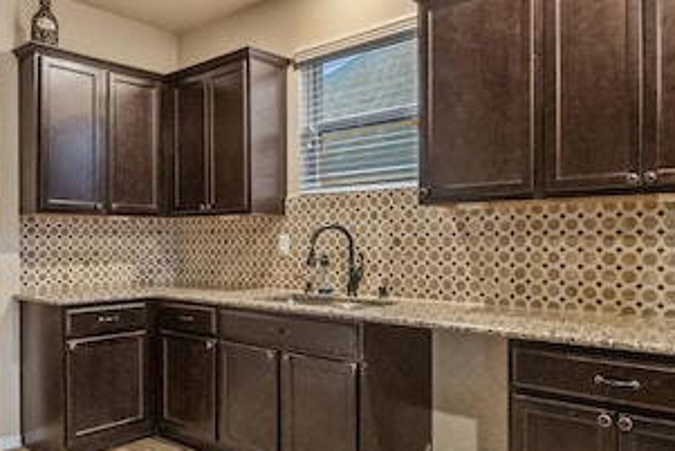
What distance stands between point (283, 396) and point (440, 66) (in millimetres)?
1711

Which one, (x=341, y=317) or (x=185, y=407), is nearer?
(x=341, y=317)

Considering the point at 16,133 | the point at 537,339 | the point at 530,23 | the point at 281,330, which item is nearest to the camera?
the point at 537,339

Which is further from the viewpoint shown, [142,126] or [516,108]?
[142,126]

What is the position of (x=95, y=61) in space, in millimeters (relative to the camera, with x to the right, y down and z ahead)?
(-1524, -1016, 3777)

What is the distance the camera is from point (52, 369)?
130 inches

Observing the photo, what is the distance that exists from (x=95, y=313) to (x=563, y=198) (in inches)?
99.0

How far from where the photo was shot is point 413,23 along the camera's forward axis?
130 inches

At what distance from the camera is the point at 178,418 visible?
140 inches

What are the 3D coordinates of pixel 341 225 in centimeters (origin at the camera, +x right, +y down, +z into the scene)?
(1, 1, 360)

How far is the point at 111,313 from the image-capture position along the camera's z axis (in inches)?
137

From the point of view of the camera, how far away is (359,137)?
11.8ft

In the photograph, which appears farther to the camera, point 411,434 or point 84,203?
point 84,203

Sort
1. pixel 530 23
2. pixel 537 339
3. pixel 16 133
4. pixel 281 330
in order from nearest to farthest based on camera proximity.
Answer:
pixel 537 339 → pixel 530 23 → pixel 281 330 → pixel 16 133

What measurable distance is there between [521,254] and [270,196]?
1.59m

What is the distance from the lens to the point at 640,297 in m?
2.60

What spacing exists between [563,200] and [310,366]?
4.35ft

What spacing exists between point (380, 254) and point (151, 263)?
191cm

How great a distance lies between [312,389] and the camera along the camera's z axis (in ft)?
9.43

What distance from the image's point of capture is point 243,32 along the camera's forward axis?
4251 mm

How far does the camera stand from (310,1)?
151 inches

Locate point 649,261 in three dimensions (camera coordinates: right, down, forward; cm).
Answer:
(125, 15, 260)

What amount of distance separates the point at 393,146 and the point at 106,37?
7.38 ft
